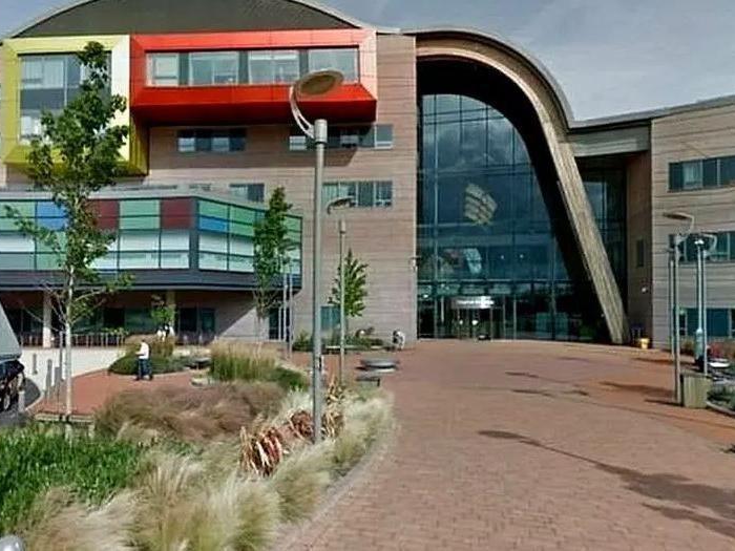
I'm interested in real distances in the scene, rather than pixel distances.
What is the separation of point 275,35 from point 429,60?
10.1m

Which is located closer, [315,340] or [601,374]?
[315,340]

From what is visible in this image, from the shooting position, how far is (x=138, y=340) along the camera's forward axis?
97.7 feet

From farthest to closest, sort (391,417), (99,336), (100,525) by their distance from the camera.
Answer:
(99,336), (391,417), (100,525)

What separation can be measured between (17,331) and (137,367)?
18.0 m

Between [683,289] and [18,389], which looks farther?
[683,289]

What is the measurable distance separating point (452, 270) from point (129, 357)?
95.2ft

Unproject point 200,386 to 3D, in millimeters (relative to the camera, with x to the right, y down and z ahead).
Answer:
(-3257, 2164, 14210)

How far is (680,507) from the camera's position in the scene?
784 cm

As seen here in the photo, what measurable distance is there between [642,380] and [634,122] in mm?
25255

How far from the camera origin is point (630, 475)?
30.8 ft

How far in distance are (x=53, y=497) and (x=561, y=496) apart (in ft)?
17.5

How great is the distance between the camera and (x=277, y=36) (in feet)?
141

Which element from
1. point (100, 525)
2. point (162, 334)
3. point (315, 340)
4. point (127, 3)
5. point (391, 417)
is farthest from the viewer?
point (127, 3)

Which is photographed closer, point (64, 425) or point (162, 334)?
point (64, 425)

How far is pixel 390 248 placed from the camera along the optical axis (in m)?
44.2

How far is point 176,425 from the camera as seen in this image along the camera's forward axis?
10678 millimetres

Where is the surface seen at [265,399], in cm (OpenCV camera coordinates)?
(-182, 220, 1300)

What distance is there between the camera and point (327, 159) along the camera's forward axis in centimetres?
4537

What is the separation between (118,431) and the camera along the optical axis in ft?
32.3

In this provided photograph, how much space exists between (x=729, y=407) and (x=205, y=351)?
19.7 metres

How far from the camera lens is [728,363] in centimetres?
2862

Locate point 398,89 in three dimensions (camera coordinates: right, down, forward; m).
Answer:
(1.87, -11.24, 44.41)
